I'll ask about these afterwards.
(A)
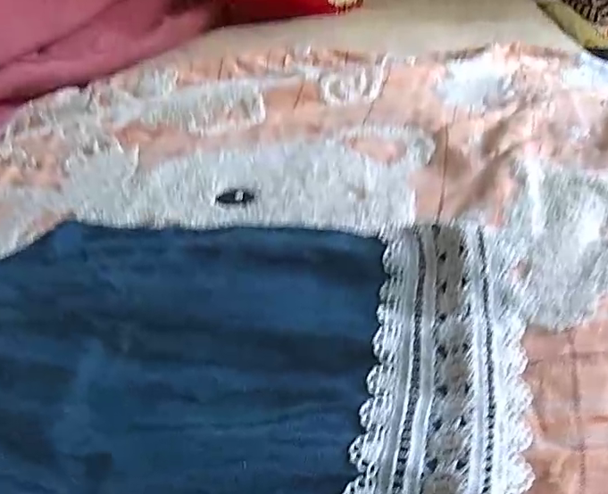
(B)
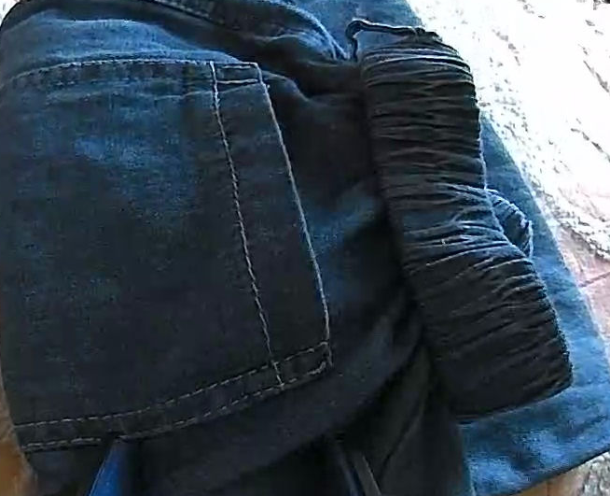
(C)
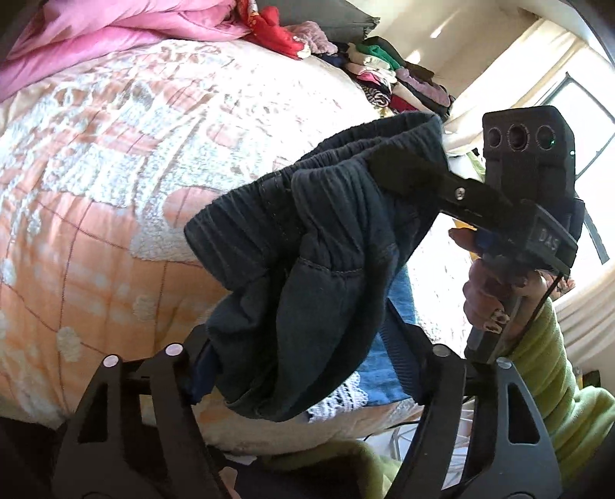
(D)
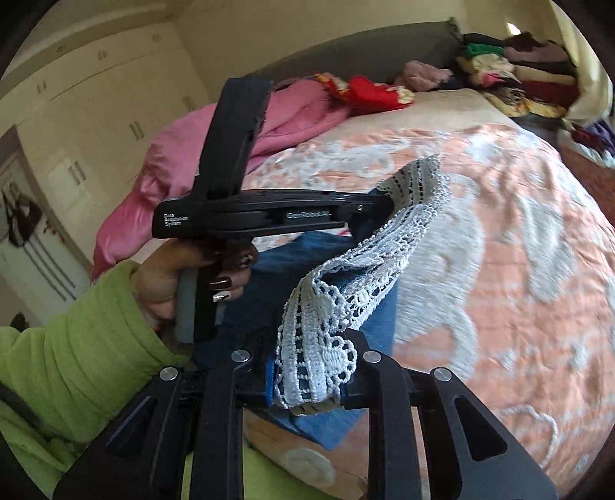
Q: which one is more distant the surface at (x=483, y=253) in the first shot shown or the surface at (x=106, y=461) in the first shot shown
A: the surface at (x=483, y=253) in the first shot shown
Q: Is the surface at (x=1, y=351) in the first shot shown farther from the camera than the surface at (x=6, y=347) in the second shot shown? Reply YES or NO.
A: YES
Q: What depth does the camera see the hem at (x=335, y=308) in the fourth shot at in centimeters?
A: approx. 9.6 centimeters
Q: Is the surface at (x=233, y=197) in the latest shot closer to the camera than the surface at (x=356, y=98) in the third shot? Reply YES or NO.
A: YES
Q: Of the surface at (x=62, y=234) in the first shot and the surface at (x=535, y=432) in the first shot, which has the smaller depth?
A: the surface at (x=535, y=432) in the first shot
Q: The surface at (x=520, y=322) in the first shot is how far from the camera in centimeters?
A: approx. 25.7 centimeters
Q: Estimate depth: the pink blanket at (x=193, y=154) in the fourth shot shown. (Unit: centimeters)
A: approx. 58.8 centimeters
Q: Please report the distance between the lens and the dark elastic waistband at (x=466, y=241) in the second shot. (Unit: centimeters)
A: approx. 13.5 centimeters
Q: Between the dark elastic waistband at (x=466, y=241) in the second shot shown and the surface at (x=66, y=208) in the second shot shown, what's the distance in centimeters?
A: approx. 9.6 centimeters
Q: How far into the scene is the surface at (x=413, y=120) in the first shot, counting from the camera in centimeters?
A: approx. 49.8 centimeters
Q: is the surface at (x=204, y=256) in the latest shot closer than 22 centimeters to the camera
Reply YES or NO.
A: YES
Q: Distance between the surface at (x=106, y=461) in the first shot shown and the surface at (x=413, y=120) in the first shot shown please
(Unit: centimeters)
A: approx. 40.1 centimeters
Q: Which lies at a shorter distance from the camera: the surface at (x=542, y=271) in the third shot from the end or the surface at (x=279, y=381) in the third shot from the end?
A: the surface at (x=279, y=381) in the third shot from the end
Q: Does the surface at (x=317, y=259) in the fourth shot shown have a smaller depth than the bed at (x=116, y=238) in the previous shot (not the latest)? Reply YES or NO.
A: NO
